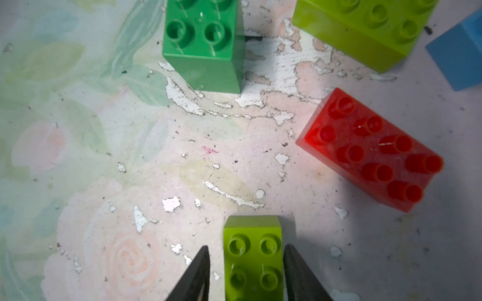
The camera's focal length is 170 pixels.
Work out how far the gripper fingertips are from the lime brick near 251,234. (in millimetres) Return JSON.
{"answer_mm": 13}
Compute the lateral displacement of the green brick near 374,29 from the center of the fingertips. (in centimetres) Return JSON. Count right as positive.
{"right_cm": 6.7}
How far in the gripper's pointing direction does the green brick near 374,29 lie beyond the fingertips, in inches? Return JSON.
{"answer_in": 1.7}
